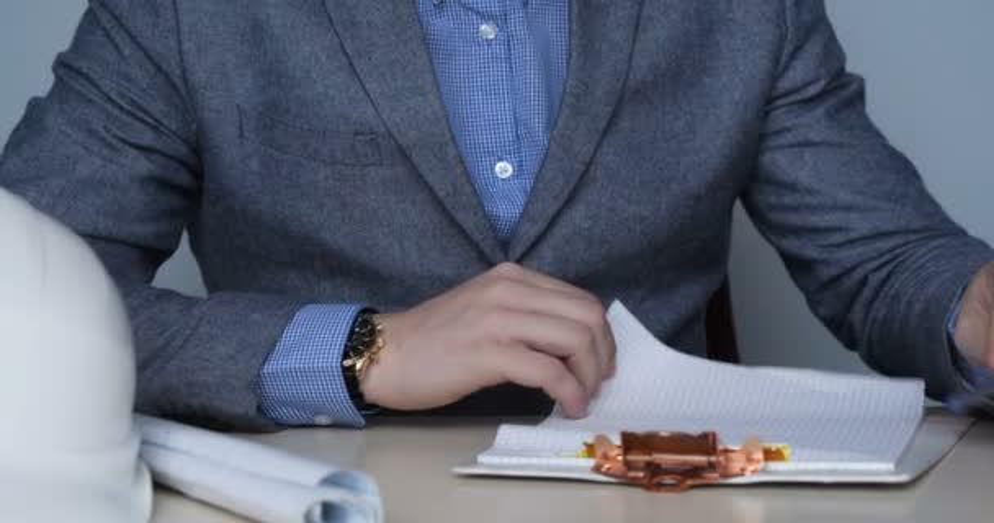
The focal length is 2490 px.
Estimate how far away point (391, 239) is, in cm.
176.5
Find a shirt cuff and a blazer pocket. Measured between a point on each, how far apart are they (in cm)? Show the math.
Shirt cuff: pixel (311, 370), depth ~ 153.6 cm
Blazer pocket: pixel (309, 141), depth ~ 176.4 cm
Difference in the image plane ~ 15.3 cm
Depth difference = 176.4 - 153.6 = 22.8 cm
Distance = sqrt(difference in the image plane**2 + depth difference**2) = sqrt(15.3**2 + 22.8**2) = 27.5 cm
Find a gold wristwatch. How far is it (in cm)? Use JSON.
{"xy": [362, 355], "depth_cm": 155.2}
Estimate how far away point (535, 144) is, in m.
1.797
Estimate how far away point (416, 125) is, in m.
1.743
